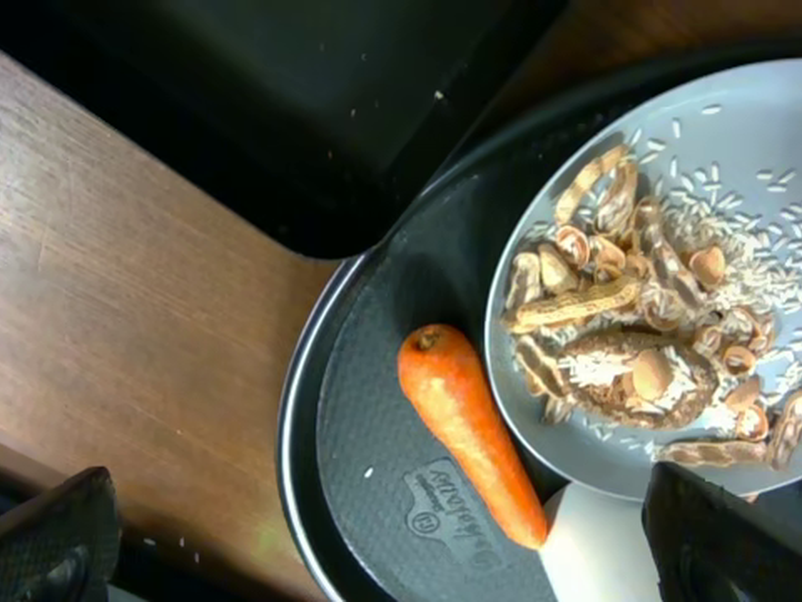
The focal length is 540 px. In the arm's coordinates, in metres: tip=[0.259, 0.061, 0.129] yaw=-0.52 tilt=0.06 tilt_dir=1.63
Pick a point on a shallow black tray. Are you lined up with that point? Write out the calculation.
Shallow black tray: at (411, 285)
Spot straight below the gripper: (396, 262)
Offset right in the image ≈ 0.006 m
Offset up in the image ≈ -0.010 m
Image right, in the arm's axes = (cos(yaw), sin(yaw)) = (cos(-0.52), sin(-0.52)) = (0.868, -0.497)
Image up, in the arm's axes = (-sin(yaw), cos(yaw)) = (0.497, 0.868)
Move = offset right * image right + offset up * image up = 0.006 * (0.868, -0.497) + (-0.010) * (0.497, 0.868) = (0.000, -0.012) m
Target = tip + move = (0.259, 0.061) + (0.000, -0.012) = (0.259, 0.049) m
Distance to move = sqrt(0.000^2 + (-0.012)^2) = 0.012 m
Lined up (within 0.02 m)? 0.012 < 0.02, so yes
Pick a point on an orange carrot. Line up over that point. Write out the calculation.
Orange carrot: at (441, 375)
Spot straight below the gripper: (396, 262)
Offset right in the image ≈ 0.018 m
Offset up in the image ≈ -0.038 m
Image right, in the arm's axes = (cos(yaw), sin(yaw)) = (cos(-0.52), sin(-0.52)) = (0.868, -0.497)
Image up, in the arm's axes = (-sin(yaw), cos(yaw)) = (0.497, 0.868)
Move = offset right * image right + offset up * image up = 0.018 * (0.868, -0.497) + (-0.038) * (0.497, 0.868) = (-0.003, -0.042) m
Target = tip + move = (0.259, 0.061) + (-0.003, -0.042) = (0.256, 0.019) m
Distance to move = sqrt((-0.003)^2 + (-0.042)^2) = 0.042 m
Lined up before moving (within 0.02 m)? 0.042 >= 0.02, so no
